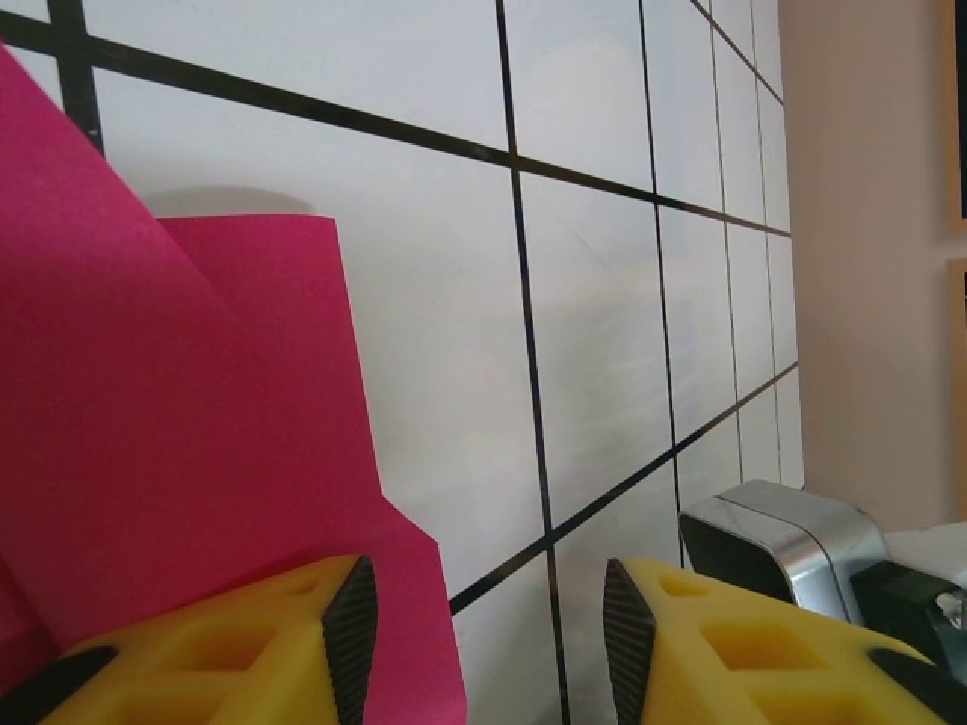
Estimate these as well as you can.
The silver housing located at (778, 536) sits 6.2 cm from the gripper's fingertips.
